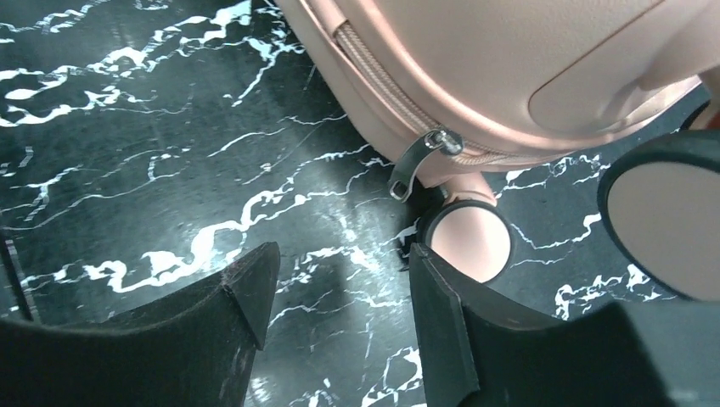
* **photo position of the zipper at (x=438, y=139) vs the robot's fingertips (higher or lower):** higher
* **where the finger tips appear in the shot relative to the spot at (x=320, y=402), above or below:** above
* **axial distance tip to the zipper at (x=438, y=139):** 3.3 cm
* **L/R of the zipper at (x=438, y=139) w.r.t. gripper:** right
